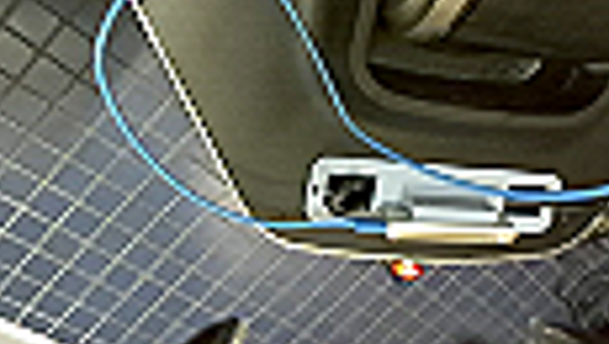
What is the depth value of pixel [330, 235] (inches)? Answer in JSON. Answer: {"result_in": 14.9}
Is pixel [145, 60] farther from the camera than pixel [209, 251]? Answer in JSON. Answer: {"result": false}
So how far away from us is pixel [2, 193] in this picture (inches)? Answer in JSON. Answer: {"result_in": 25.9}
Measure how far pixel [2, 193] and pixel [209, 251] are from each other. (in inches) Answer in JSON. Answer: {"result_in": 12.0}
Report the point-to-point distance between pixel [330, 235] and pixel [145, 60]. (in inches) Answer in JSON. Answer: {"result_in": 15.5}
What depth does the camera see pixel [489, 156] at (inches)? Answer in JSON. Answer: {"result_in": 15.2}
